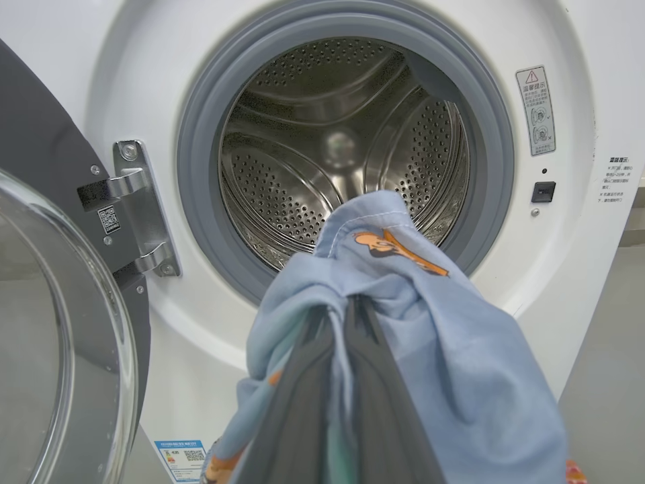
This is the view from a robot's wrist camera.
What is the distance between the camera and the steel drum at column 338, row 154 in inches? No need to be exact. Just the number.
24
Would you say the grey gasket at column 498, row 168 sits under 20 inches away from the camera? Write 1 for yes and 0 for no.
1
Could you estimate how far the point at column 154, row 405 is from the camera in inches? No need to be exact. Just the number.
17
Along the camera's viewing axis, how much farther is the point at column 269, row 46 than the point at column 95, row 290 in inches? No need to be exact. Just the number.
3
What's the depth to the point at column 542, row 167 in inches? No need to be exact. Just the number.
12
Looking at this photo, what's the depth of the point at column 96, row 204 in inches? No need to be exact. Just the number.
11
